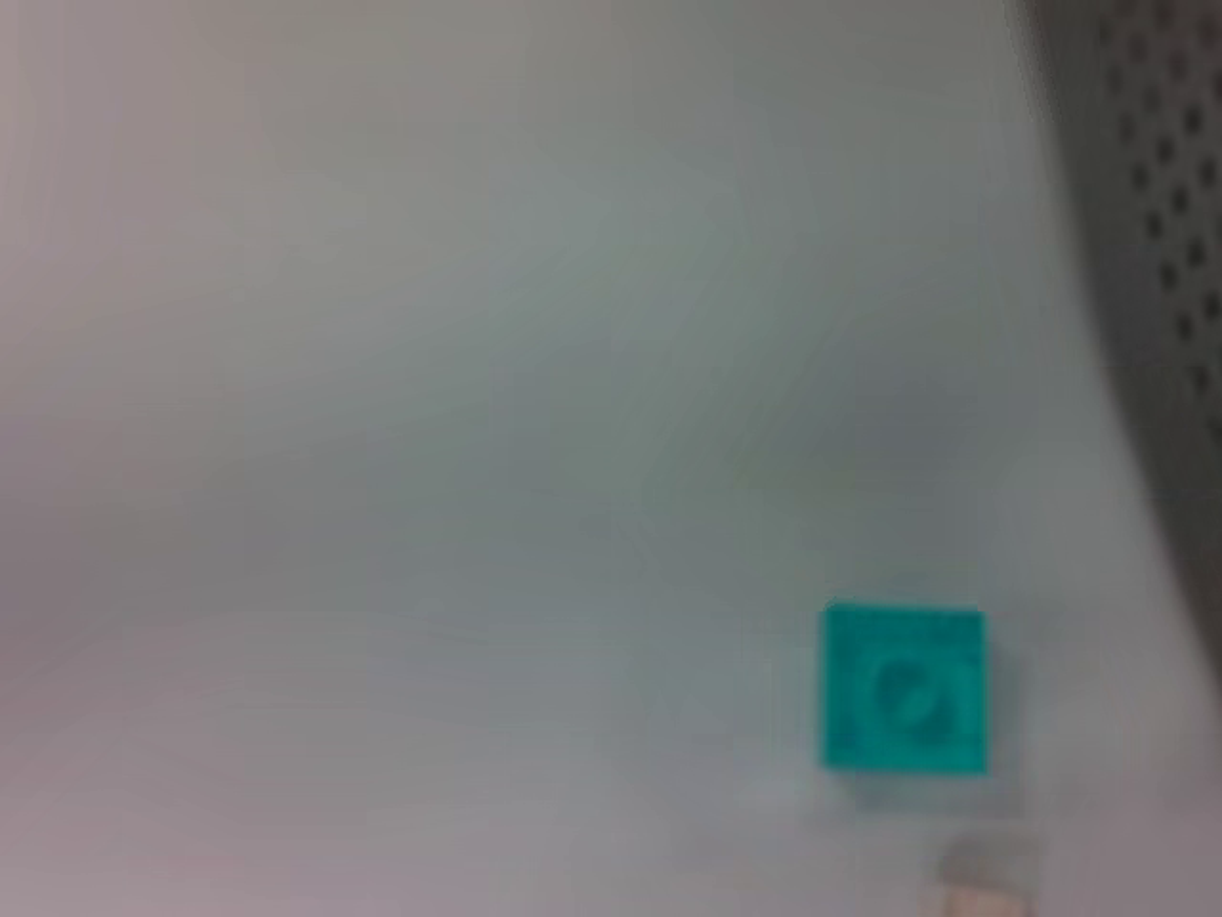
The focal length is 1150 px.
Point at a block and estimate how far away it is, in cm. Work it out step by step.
Pixel: (905, 669)
Opposite edges: (905, 608), (905, 772)
Size in the image = 772 - 608 = 164 px
True size: about 3.3 cm
Depth = focal length * true size / size in the image = 1150 * 3.3 / 164 = 23.1 cm
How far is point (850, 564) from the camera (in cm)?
25.0
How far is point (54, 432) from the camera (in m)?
0.256
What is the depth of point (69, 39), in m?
0.278
